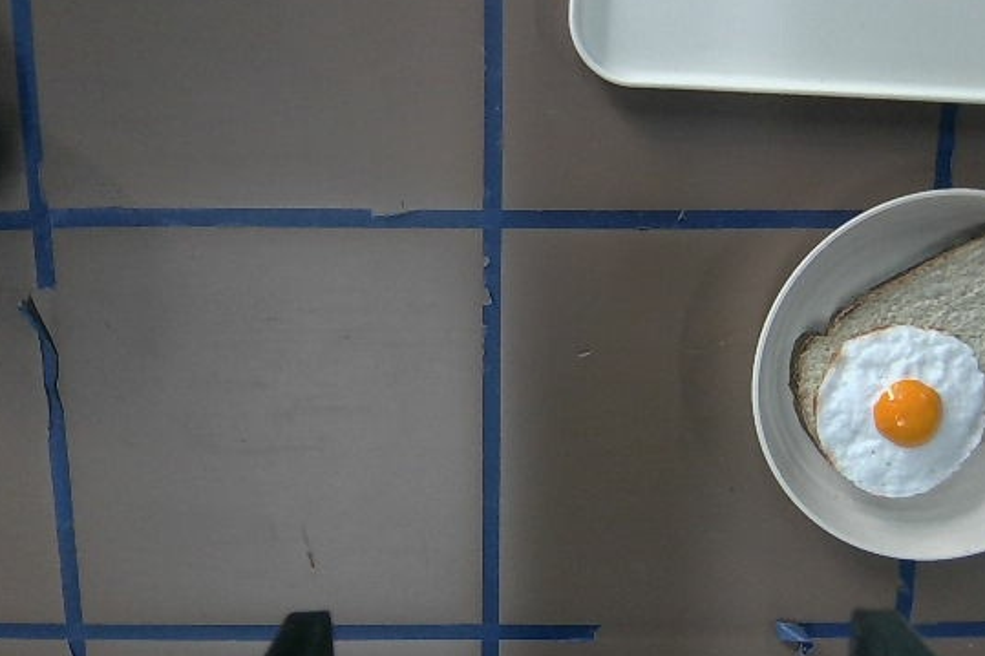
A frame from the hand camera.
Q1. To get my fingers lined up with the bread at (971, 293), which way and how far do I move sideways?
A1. Approximately 22.3 centimeters right.

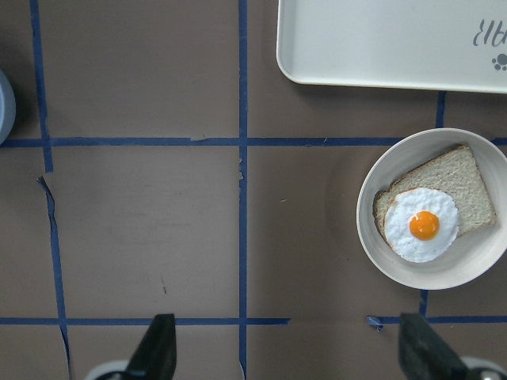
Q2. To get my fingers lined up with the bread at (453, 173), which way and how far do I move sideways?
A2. Approximately 22.3 centimeters right.

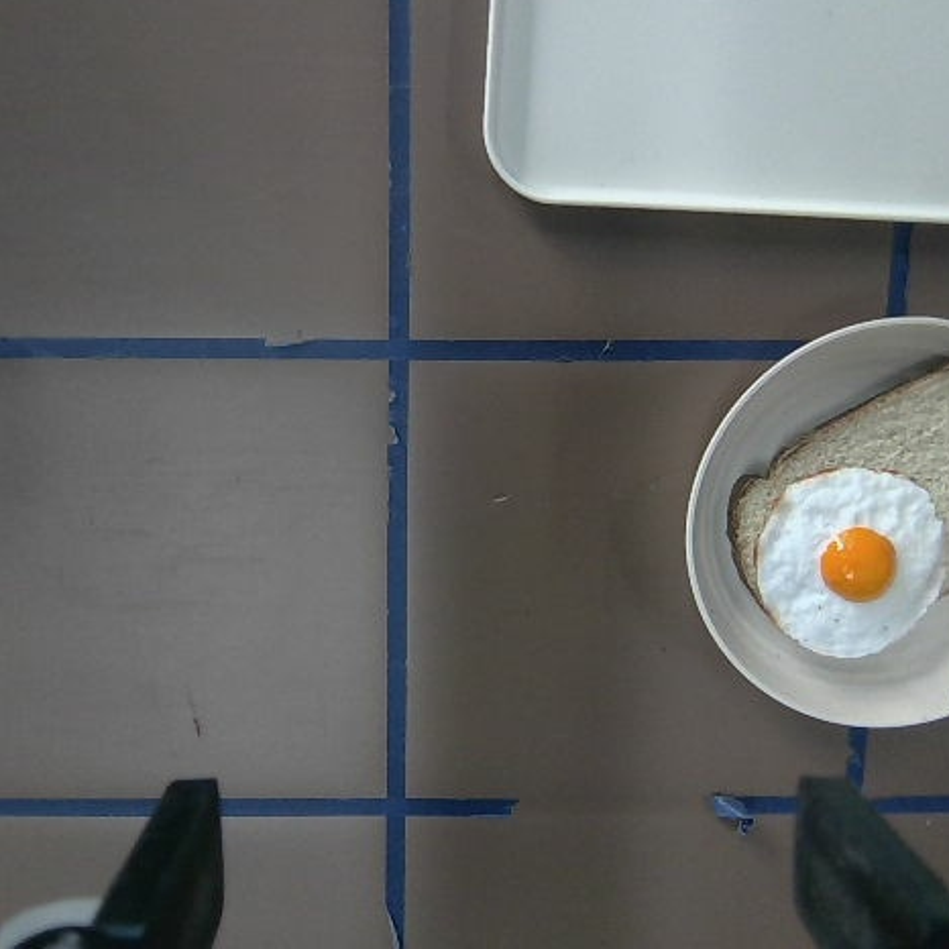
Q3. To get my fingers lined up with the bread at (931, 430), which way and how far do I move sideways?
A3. Approximately 22.4 centimeters right.

